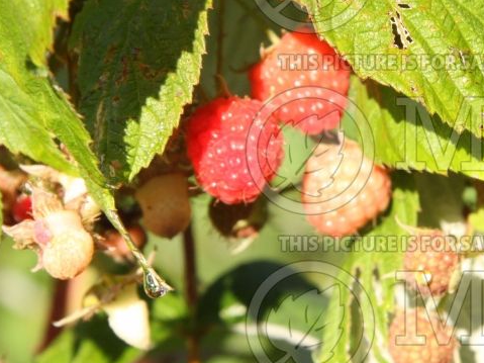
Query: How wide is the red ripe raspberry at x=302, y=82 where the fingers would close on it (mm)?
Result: about 17mm
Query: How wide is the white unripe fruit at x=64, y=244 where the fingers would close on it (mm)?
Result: about 10mm
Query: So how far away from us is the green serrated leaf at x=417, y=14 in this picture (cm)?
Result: about 29.8cm
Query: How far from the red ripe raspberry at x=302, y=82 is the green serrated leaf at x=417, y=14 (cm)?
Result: about 3.4cm
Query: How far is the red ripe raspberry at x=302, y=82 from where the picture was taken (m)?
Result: about 0.322m
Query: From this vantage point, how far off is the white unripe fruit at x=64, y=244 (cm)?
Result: about 29.9cm
